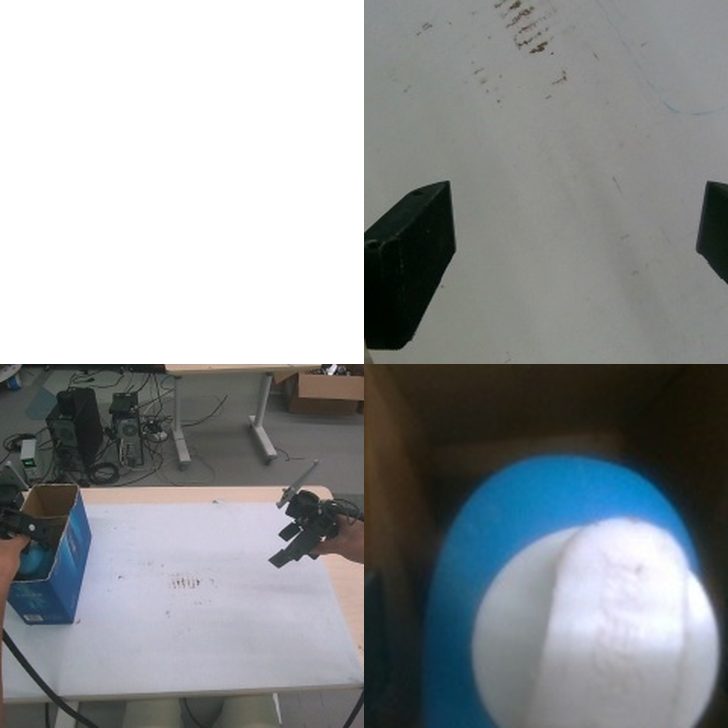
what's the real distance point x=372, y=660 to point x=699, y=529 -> Straight line: 11.5 centimetres.
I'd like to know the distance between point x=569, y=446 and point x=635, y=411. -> The distance is about 4.0 centimetres.
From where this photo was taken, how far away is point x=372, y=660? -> Maybe 8.5 centimetres.
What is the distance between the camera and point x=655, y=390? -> Point x=655, y=390 sits about 19.6 centimetres away.
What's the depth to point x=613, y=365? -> 16.8 centimetres or so.
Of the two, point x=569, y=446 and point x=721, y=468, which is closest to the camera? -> Should be point x=721, y=468.
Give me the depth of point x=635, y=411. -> Somewhere near 22.0 centimetres.
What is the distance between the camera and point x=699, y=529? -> It's 16.9 centimetres away.
